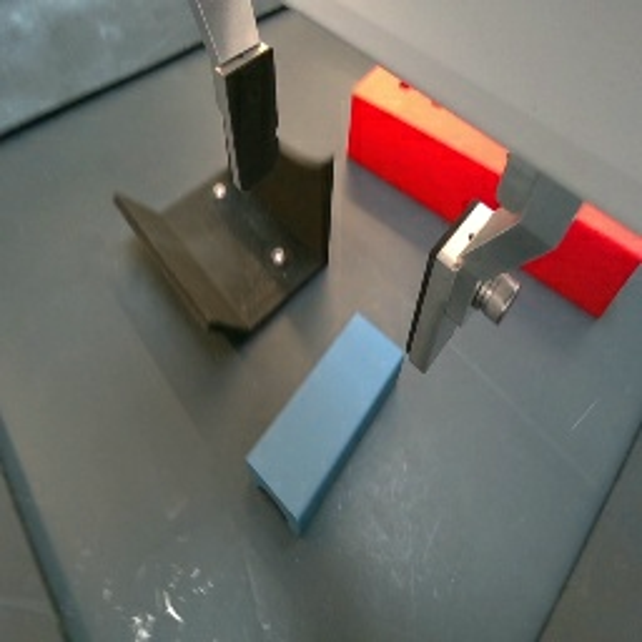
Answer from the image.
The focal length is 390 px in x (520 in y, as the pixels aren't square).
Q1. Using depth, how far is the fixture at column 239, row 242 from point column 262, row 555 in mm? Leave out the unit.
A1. 172

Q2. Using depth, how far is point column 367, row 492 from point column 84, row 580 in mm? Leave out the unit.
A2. 153

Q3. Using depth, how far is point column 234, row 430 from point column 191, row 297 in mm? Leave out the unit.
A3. 66

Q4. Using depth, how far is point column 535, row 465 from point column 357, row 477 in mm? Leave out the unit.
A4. 108

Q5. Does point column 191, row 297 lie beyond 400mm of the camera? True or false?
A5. false

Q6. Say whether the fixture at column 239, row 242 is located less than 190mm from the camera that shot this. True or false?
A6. false

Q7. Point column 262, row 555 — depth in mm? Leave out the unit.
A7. 207

